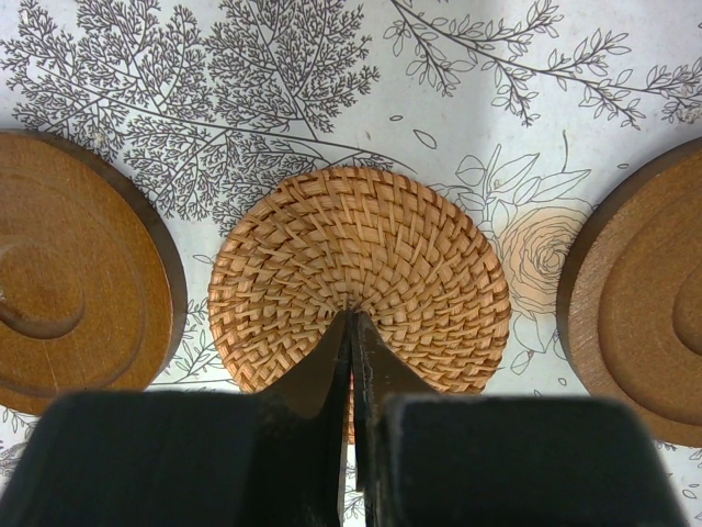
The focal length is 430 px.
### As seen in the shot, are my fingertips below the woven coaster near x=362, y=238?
Yes.

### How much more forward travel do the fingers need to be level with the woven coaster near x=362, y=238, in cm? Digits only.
1.6

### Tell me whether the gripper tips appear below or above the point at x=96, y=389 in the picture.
Above.

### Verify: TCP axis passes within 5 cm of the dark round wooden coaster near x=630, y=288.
No.

